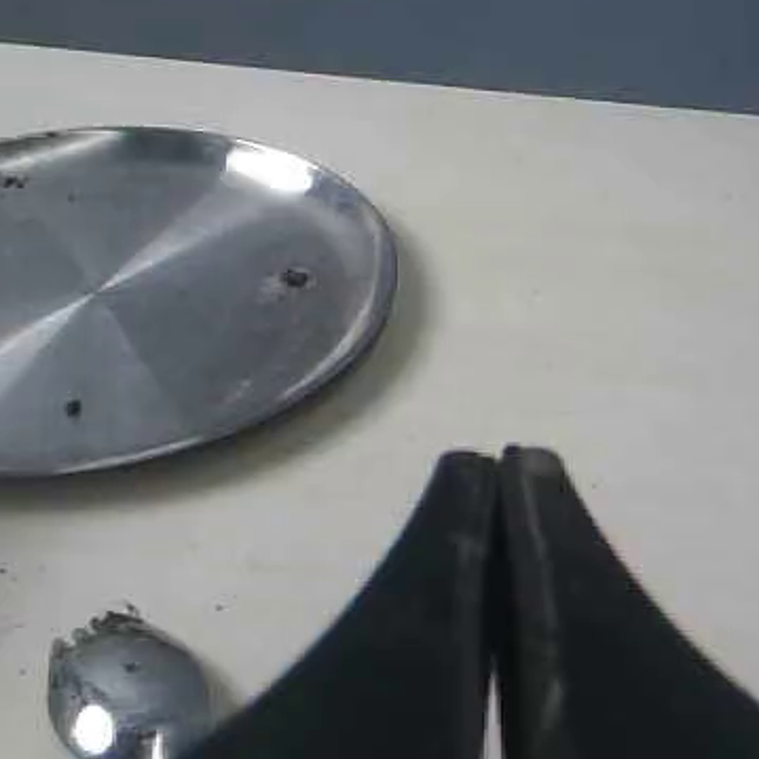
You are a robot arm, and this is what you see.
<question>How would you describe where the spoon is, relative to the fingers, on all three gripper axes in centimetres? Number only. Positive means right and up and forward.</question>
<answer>[-9.9, -14.0, 12.3]</answer>
